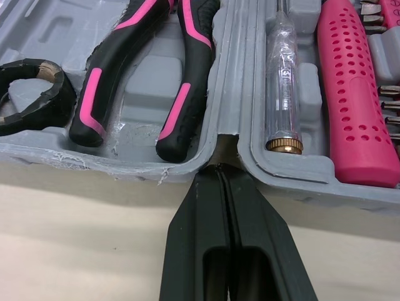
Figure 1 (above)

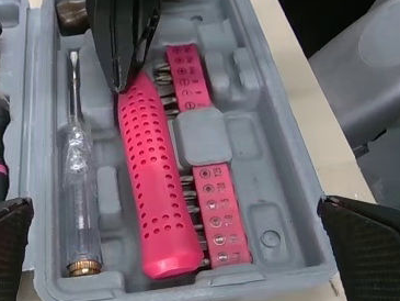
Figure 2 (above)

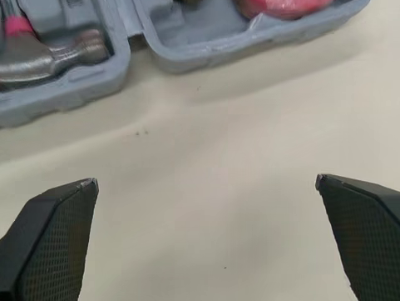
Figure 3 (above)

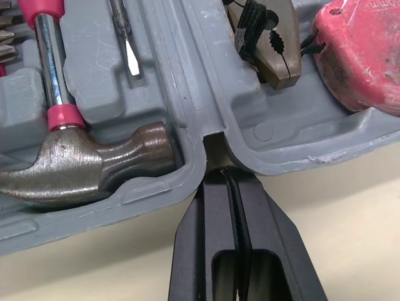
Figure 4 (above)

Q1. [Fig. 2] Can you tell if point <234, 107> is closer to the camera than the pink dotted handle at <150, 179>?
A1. No.

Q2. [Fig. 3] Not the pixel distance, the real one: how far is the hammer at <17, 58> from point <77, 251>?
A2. Best guess: 108 mm.

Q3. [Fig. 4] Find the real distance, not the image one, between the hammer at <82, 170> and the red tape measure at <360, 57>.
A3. Around 112 mm, point to point.

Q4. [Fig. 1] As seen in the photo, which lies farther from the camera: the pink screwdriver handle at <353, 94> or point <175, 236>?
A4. That would be the pink screwdriver handle at <353, 94>.

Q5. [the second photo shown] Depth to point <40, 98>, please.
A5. The depth is 213 mm.

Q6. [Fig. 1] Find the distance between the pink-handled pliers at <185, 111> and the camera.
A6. I'd say 100 mm.

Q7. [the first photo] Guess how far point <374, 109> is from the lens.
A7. Estimated at 98 mm.

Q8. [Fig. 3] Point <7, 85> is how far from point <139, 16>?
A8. About 71 mm.

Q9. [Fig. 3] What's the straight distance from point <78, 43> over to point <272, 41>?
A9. The distance is about 97 mm.

